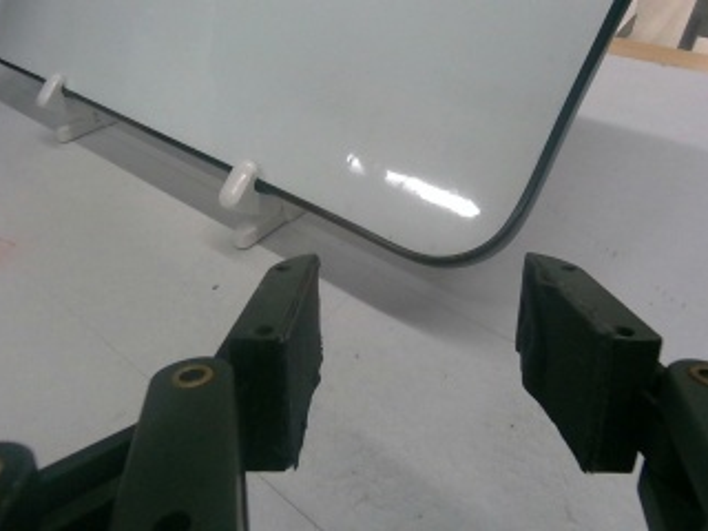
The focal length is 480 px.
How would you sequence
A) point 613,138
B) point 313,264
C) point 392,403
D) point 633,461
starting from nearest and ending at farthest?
point 633,461, point 313,264, point 392,403, point 613,138

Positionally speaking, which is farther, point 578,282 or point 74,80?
point 74,80

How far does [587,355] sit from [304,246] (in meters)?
0.163

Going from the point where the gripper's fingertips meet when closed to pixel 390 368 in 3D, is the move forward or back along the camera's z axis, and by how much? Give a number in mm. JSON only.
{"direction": "forward", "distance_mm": 63}

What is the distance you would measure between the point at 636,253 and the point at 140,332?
21.3 centimetres

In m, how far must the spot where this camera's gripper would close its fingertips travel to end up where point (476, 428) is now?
0.070

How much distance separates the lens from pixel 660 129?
0.278 m

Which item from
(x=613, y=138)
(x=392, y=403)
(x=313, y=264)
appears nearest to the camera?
(x=313, y=264)

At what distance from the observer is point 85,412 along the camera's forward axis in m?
0.172

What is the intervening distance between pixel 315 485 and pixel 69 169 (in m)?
0.241

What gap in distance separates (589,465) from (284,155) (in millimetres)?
167

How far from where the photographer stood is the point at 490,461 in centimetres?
14.8

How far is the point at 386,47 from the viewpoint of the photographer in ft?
0.631

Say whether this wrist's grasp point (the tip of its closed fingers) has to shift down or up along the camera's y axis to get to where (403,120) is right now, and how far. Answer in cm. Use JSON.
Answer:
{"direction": "up", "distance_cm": 6.2}

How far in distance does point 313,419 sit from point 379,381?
2.6cm

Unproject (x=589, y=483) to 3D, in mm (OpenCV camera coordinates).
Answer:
(71, 66, 141)

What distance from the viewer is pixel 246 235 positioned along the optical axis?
0.223 metres

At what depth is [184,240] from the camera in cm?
23.4

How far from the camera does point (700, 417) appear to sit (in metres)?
0.058

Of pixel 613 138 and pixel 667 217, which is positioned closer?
pixel 667 217

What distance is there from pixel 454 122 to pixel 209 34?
5.55 inches

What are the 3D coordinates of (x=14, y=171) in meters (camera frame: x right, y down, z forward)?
(-0.197, -0.055, 0.287)

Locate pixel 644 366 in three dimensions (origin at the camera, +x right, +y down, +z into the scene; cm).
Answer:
(4.3, 1.5, 6.9)

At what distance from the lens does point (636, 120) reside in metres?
0.287

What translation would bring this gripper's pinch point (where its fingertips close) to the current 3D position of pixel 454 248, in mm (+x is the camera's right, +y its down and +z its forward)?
(21, -12, 56)

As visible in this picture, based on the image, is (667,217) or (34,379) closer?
(34,379)

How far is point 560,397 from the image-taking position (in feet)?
0.275
